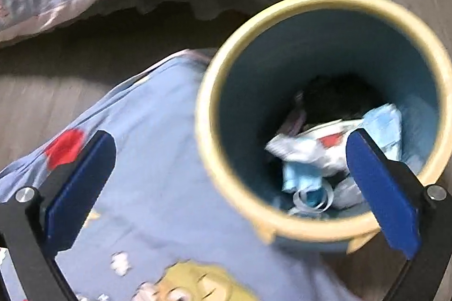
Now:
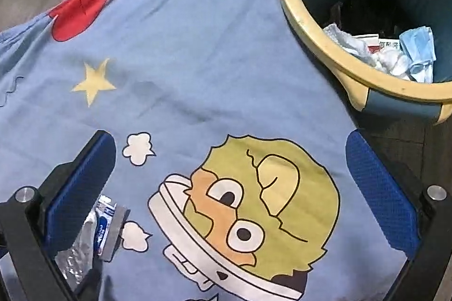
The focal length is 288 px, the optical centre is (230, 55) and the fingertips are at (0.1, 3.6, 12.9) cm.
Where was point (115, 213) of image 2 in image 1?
out of view
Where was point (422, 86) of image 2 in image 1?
[327, 225]
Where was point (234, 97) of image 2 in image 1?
[179, 229]
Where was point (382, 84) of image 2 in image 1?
[286, 227]
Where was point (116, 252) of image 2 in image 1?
out of view
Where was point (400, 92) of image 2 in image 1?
[302, 235]
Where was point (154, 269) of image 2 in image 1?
out of view
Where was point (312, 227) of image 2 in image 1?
out of view
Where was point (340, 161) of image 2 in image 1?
[260, 280]
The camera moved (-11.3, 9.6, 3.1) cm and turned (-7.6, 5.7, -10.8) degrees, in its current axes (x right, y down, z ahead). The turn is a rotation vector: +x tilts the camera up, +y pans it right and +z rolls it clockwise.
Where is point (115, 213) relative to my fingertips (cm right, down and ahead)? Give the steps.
In image 1: out of view, so can't triangulate
Depth by eye ~ 20.0 cm
Right of the camera ~ -9.5 cm
Down from the camera ~ 13.1 cm
Offset = (right, down, depth) - fingertips = (-9.5, 13.1, 20.0) - (0.1, 3.6, 12.9) = (-9.6, 9.5, 7.1) cm
Would the fingertips close on that exact spot? no
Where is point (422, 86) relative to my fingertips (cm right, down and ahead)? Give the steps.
In image 1: (327, 225)
Lens distortion: too large to triangulate
Depth by eye ~ 18.2 cm
Right of the camera ~ 14.6 cm
Down from the camera ~ 2.3 cm
Offset = (right, down, depth) - fingertips = (14.6, 2.3, 18.2) - (0.1, 3.6, 12.9) = (14.5, -1.3, 5.3) cm
Would the fingertips close on that exact spot? no
